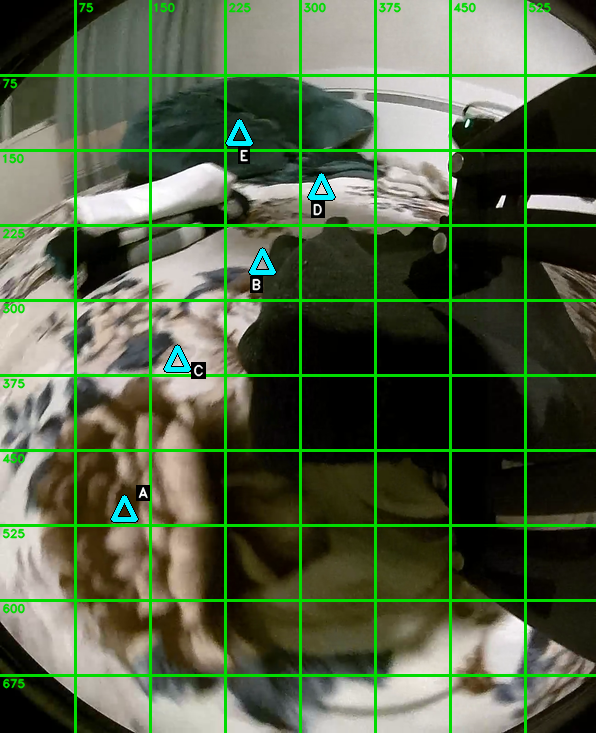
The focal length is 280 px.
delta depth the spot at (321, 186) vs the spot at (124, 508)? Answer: about 43.7 cm
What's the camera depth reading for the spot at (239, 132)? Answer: about 53.8 cm
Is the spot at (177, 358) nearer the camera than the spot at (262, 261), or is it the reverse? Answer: the spot at (177, 358)
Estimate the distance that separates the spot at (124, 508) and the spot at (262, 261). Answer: about 28.8 cm
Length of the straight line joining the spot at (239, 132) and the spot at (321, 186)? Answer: about 28.7 cm
